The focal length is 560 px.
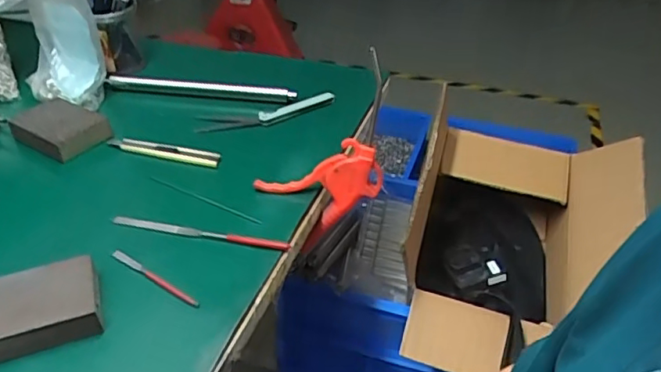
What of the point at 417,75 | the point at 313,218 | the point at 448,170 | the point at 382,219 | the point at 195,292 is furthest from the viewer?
the point at 417,75

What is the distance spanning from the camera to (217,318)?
17.44 inches

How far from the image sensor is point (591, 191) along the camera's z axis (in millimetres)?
807

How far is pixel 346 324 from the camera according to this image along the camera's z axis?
0.79 metres

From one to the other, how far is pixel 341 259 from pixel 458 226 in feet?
0.60

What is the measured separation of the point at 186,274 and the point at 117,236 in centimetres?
9.0

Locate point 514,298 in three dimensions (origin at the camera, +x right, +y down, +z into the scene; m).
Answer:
(0.275, 0.169, 0.836)

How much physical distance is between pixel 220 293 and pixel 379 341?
1.240 ft

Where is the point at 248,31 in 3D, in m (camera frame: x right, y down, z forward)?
(-0.346, -0.649, 2.341)

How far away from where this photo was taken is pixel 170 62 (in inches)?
35.00

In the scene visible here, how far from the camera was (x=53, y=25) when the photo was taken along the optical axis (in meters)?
0.73

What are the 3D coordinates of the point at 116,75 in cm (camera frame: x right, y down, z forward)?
(-29.0, -15.0, 75.2)

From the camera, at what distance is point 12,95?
0.73 meters

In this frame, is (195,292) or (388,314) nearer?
(195,292)

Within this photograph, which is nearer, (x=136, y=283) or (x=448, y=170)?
(x=136, y=283)

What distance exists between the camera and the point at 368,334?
78.3 cm

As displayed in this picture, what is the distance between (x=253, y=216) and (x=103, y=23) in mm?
388

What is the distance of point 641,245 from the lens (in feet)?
0.83

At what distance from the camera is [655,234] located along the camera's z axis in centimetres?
25.0

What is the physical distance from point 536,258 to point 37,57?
77.3 cm

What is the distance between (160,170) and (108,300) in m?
0.19

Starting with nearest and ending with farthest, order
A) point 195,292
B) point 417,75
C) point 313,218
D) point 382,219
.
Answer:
1. point 195,292
2. point 313,218
3. point 382,219
4. point 417,75

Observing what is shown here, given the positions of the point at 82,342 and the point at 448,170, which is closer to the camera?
the point at 82,342
